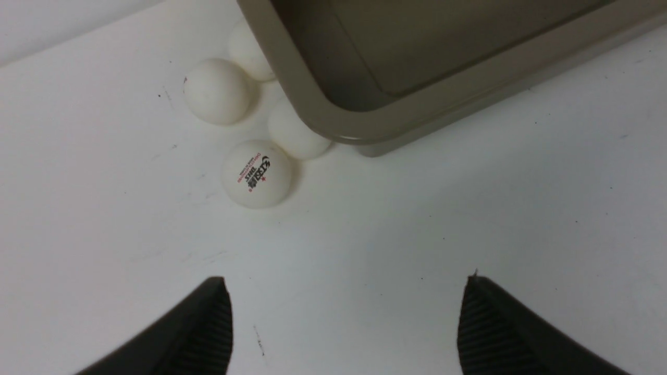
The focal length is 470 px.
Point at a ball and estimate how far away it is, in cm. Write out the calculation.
Position in the image: (256, 165)
Edges: (221, 174), (291, 174)
Size in the image = 291 - 221 = 70 px
Actual size: about 3.9 cm
Depth = focal length * actual size / size in the image = 470 * 3.9 / 70 = 26.2 cm
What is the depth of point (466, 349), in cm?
11.3
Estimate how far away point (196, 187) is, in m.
0.296
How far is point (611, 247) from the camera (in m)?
0.265
